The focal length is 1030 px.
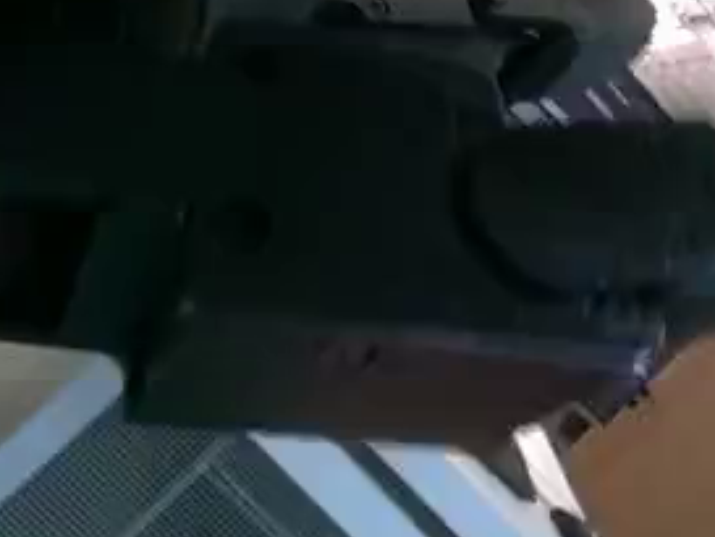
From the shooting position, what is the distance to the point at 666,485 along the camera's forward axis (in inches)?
147.02

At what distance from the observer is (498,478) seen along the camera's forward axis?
1233 mm

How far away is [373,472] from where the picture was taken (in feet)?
3.682

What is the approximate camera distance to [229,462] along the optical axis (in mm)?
1413
